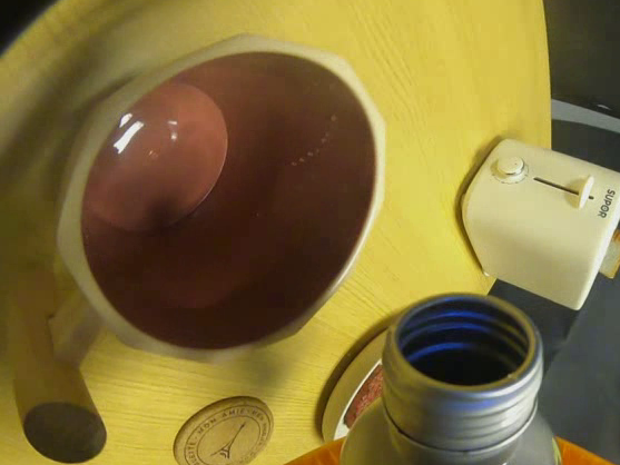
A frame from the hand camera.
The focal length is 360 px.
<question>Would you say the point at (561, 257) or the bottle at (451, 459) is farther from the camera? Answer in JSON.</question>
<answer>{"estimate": "point at (561, 257)"}</answer>
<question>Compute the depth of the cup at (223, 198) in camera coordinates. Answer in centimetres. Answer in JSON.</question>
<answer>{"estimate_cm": 16.2}</answer>
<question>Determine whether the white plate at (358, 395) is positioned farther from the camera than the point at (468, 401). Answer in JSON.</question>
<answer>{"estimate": true}</answer>
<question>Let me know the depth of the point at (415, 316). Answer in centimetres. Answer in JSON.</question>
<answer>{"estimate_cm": 7.5}</answer>
